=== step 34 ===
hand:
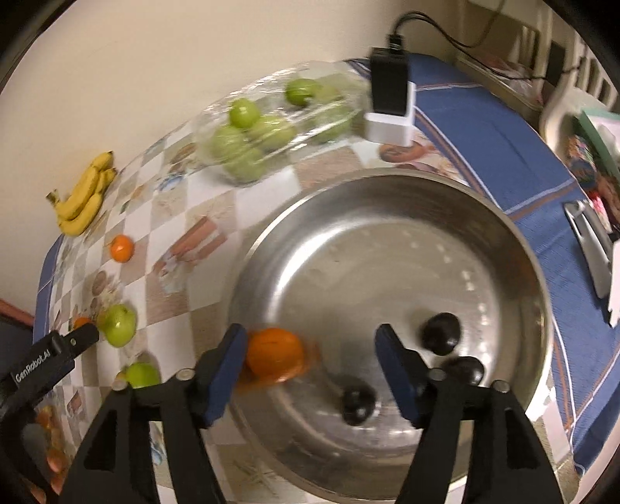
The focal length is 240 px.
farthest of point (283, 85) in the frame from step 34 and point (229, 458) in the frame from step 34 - point (283, 85) in the frame from step 34
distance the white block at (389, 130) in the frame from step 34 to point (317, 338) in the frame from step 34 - 0.202 m
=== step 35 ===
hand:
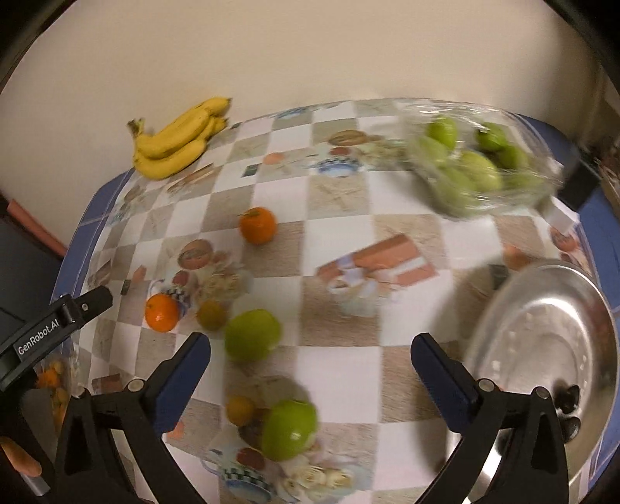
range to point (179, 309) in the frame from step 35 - 0.225 m
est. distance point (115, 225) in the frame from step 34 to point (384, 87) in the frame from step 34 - 0.413 m
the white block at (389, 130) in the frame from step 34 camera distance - 0.198 m
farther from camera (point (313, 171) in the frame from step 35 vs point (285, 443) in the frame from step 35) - point (313, 171) in the frame from step 35
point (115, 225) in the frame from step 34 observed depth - 0.287 m
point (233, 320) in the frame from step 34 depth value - 0.153 m
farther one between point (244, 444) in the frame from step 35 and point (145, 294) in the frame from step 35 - point (145, 294) in the frame from step 35
